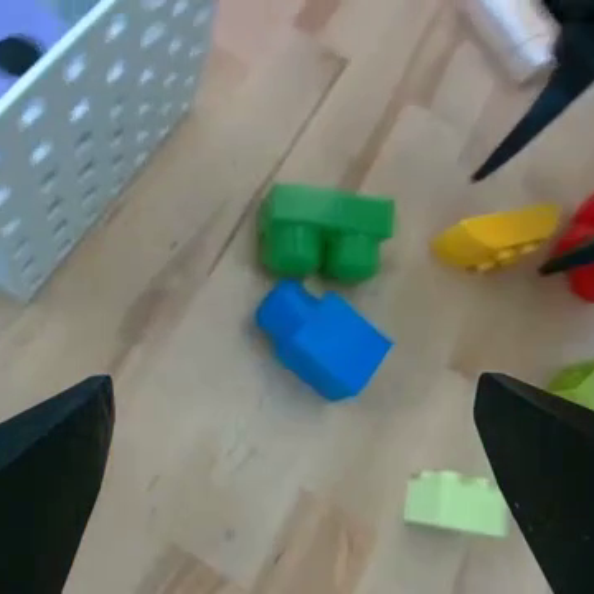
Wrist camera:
- Suppose the image is rotated 180 degrees. Which of the green brick @ 327,230 or the blue brick @ 324,340 would end up nearer the top edge?
a) the green brick b) the blue brick
- b) the blue brick
- After a quarter turn clockwise of the image, which of the green brick @ 327,230 or the blue brick @ 324,340 lies closer to the left edge?
a) the blue brick b) the green brick
- a) the blue brick
